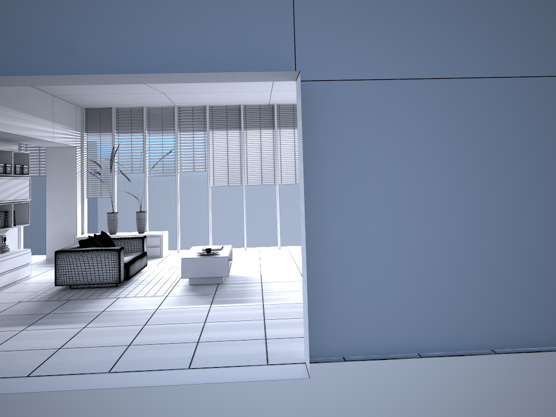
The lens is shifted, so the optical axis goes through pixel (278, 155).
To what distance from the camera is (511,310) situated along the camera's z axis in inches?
153

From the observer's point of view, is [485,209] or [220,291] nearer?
[485,209]

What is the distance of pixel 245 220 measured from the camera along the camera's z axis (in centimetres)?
996

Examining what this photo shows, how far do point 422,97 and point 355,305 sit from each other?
1778 millimetres

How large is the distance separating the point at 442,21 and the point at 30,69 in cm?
337

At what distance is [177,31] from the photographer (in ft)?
12.7

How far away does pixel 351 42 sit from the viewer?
395 cm

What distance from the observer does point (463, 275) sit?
12.7 feet

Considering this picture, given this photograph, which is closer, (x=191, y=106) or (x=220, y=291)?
(x=220, y=291)

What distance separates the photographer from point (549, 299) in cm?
391

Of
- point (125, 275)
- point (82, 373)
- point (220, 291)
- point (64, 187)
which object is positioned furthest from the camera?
point (64, 187)

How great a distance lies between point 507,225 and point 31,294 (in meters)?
5.84

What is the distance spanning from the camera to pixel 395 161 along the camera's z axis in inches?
154

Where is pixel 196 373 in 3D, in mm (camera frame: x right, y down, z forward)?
(-606, 1628, 3573)

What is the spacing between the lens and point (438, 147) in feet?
12.9

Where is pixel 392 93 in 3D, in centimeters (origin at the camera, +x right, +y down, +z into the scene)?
(95, -51, 394)

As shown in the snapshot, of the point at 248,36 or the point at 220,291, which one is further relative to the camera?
the point at 220,291

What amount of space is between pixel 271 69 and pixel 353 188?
118 cm

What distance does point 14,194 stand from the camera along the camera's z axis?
7.68m

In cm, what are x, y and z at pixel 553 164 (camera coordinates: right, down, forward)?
(228, 7, 397)

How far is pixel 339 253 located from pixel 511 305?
4.84 feet

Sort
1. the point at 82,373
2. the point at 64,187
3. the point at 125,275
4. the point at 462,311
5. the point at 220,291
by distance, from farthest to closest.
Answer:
the point at 64,187, the point at 125,275, the point at 220,291, the point at 462,311, the point at 82,373

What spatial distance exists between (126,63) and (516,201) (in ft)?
11.1
